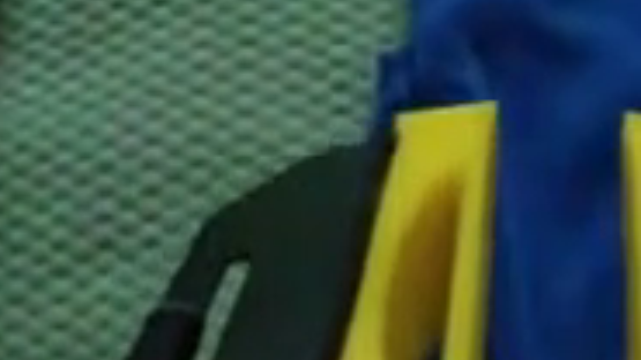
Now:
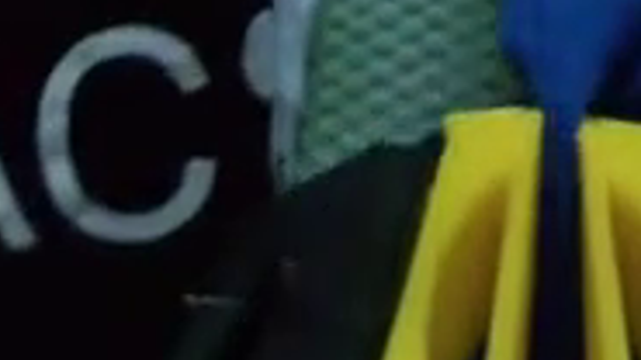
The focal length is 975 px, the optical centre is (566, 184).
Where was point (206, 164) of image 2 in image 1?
out of view
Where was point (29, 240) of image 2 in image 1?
out of view
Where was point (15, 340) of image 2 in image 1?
out of view
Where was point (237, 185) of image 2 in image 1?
out of view
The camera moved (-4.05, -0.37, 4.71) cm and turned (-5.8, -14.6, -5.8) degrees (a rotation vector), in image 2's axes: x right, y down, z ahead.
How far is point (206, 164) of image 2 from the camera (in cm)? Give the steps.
In image 1: out of view, so can't triangulate
Depth ~ 18.6 cm
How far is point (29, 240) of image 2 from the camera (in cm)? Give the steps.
In image 1: out of view, so can't triangulate
Depth ~ 17.4 cm
